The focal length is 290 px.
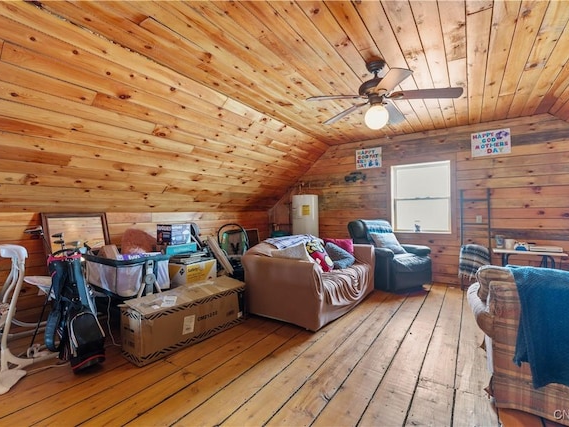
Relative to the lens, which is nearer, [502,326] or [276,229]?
[502,326]

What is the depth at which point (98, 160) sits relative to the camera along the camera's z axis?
278 cm

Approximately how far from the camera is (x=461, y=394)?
73.0 inches

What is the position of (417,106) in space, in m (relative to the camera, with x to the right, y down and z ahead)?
(1.56, -1.26, 3.51)

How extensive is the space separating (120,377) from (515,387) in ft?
8.03

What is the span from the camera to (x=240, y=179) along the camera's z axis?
178 inches

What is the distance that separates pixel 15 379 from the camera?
1.89 meters

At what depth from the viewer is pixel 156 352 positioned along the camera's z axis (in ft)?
7.27

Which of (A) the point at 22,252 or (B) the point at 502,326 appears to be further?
(A) the point at 22,252

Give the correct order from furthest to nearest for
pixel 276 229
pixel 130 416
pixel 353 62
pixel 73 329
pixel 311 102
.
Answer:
pixel 276 229
pixel 311 102
pixel 353 62
pixel 73 329
pixel 130 416

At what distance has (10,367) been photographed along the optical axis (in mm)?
2046

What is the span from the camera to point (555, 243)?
3.86 meters

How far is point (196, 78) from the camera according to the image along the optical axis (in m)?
2.54

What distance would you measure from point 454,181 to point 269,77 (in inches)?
131

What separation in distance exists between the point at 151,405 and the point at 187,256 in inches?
67.7

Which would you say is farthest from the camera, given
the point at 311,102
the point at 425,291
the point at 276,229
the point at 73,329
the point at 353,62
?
the point at 276,229

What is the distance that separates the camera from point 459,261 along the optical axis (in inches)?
170

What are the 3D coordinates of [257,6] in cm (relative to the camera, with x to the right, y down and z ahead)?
(-16, -121, 170)

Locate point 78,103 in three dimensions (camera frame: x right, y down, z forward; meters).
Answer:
(-1.62, -0.86, 2.23)

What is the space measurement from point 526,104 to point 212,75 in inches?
141

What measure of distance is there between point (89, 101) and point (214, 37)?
3.79ft

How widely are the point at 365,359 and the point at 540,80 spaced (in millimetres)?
2990

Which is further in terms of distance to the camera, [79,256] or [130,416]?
[79,256]
